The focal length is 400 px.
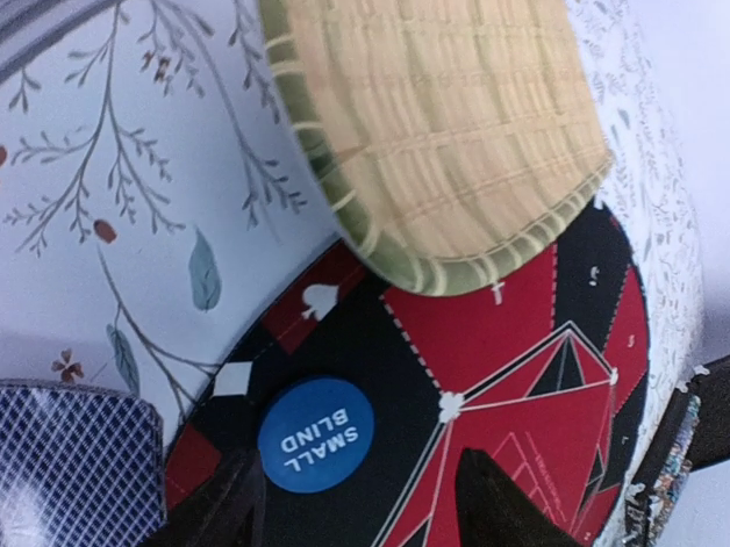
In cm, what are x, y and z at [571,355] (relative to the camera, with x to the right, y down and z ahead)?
(13.9, 5.6, 23.9)

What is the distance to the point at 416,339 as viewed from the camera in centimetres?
16.5

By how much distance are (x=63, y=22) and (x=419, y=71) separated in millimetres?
140

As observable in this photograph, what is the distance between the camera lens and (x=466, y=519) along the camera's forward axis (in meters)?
0.086

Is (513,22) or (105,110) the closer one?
(105,110)

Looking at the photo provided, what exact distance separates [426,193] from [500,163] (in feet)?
0.168

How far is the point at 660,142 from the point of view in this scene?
356 mm

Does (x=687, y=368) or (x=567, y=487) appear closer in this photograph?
(x=567, y=487)

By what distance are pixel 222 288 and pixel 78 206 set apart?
0.054m

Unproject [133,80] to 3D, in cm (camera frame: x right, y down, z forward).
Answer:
(-7.5, -6.2, 10.2)

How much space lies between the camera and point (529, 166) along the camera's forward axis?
0.178m

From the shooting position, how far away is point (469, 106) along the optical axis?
0.550 feet

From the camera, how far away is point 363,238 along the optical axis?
0.358 feet

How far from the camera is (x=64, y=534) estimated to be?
2.82 inches

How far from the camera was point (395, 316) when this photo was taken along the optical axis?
6.22 inches

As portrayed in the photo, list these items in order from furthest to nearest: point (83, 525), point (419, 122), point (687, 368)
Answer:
1. point (687, 368)
2. point (419, 122)
3. point (83, 525)

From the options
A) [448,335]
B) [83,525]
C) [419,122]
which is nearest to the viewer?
[83,525]

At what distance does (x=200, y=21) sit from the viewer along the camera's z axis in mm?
111

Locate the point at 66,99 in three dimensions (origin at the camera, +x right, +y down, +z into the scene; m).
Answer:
(-0.093, -0.054, 0.091)

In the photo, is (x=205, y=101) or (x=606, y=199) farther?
(x=606, y=199)

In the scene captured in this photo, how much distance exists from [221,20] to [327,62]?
0.043m

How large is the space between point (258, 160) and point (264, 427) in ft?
0.302

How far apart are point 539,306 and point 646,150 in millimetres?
264
